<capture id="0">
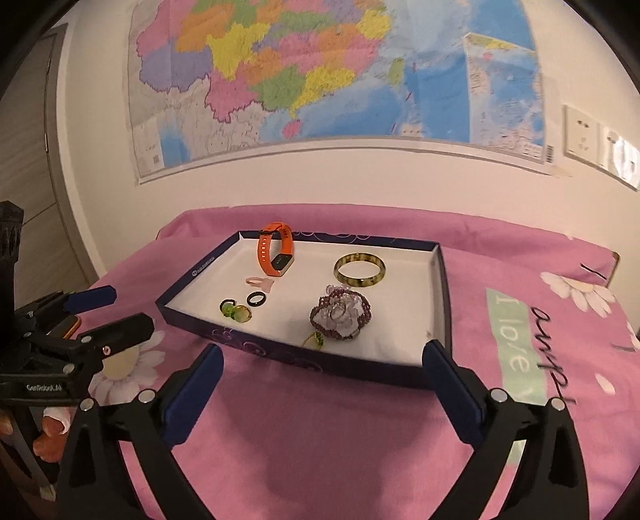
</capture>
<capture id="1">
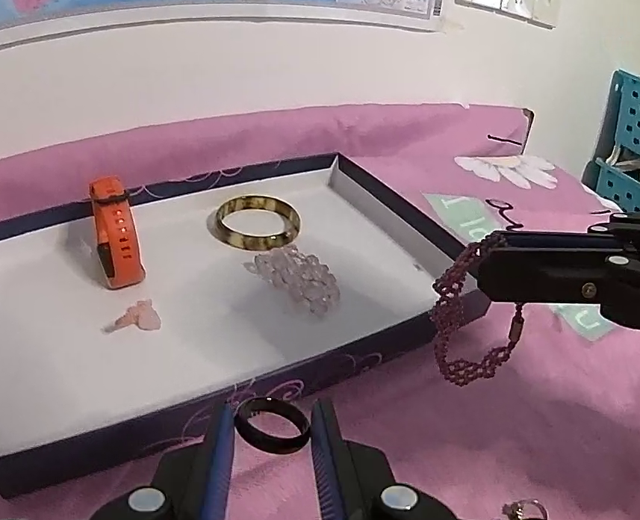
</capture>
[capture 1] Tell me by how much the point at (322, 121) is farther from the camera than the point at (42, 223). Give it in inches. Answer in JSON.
{"value_in": 7.2}
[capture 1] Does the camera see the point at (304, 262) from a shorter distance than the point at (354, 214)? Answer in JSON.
{"value": true}
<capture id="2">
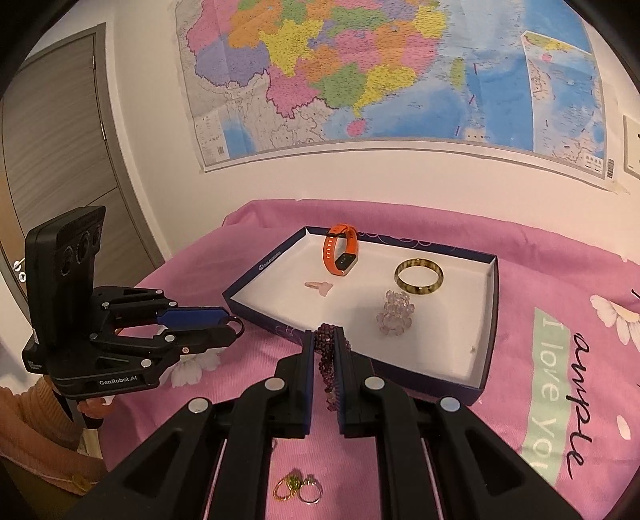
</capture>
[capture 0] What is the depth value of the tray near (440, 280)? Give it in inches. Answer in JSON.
{"value_in": 9.5}
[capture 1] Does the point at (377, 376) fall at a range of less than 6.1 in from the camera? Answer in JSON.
{"value": false}
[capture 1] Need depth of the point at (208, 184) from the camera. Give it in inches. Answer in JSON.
{"value_in": 13.2}
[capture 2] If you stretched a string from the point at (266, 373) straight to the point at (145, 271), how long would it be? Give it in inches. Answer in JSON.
{"value_in": 52.1}
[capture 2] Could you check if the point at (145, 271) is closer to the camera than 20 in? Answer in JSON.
{"value": false}
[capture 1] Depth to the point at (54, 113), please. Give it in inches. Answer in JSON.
{"value_in": 12.6}
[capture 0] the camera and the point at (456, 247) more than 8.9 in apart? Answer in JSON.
{"value": true}
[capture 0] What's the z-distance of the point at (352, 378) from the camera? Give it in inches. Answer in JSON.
{"value_in": 7.0}
